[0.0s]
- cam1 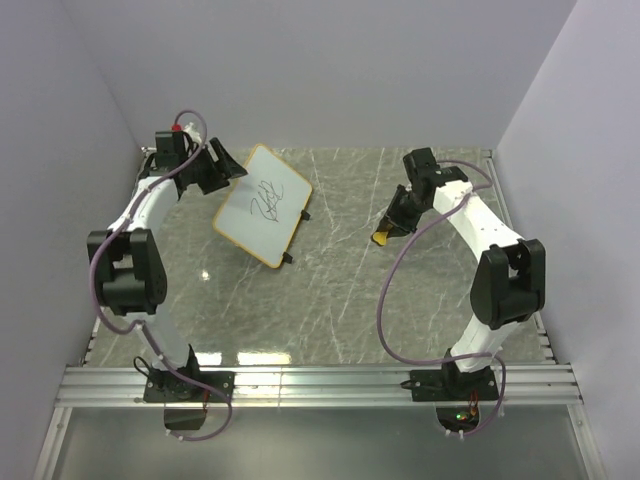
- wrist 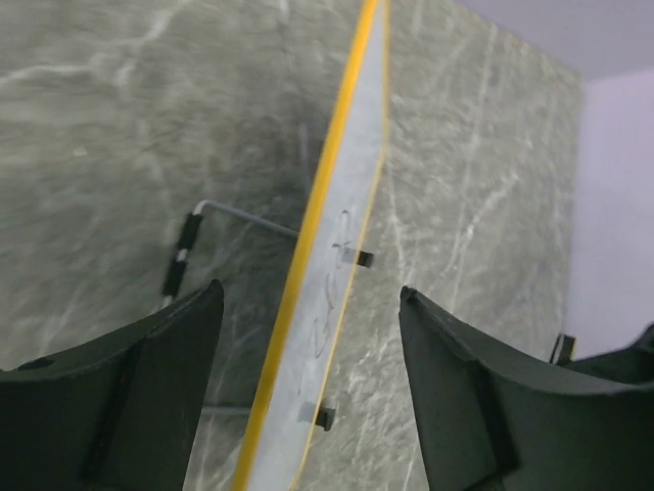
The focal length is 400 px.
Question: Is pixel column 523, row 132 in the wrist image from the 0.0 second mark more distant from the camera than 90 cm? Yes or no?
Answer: no

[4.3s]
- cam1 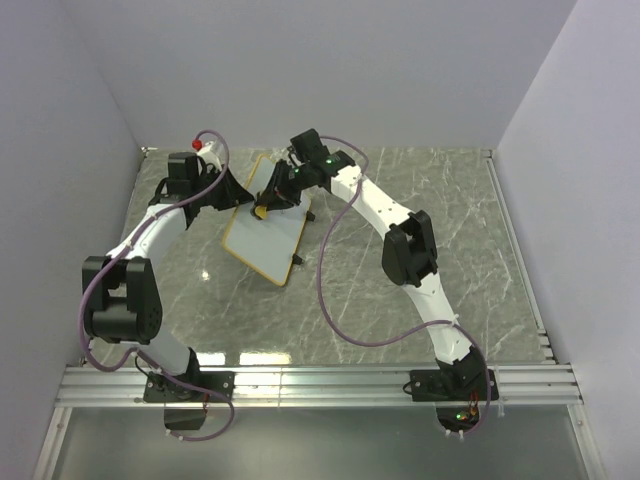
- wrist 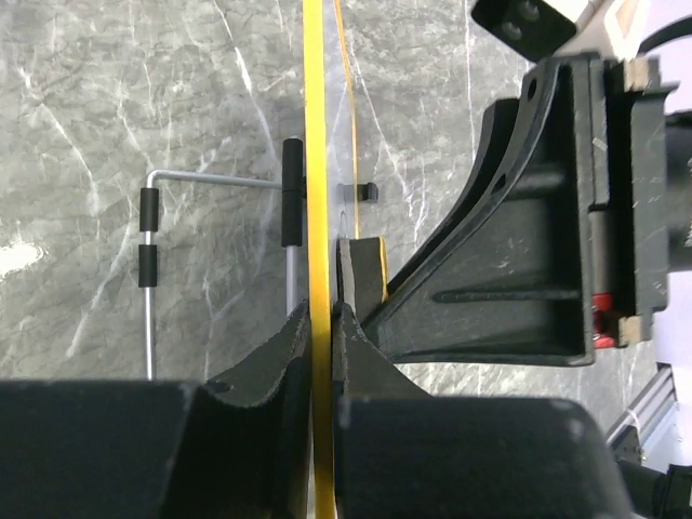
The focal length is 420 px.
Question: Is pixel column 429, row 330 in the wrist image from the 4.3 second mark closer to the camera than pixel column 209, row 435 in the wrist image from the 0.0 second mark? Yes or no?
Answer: yes

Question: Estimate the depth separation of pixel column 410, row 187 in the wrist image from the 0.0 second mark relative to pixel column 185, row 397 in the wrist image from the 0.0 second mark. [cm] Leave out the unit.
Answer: 32.6

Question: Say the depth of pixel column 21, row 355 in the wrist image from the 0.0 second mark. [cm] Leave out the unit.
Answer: 22.9

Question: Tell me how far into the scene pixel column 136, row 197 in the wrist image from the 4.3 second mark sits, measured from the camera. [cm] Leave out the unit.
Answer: 25.9

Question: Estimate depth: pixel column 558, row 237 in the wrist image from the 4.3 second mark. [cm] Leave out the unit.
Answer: 14.4

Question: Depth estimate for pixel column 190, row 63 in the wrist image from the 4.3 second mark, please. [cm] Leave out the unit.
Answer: 28.0

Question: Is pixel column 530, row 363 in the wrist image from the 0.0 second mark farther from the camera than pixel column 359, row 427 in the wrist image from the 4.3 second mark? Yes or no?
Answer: yes

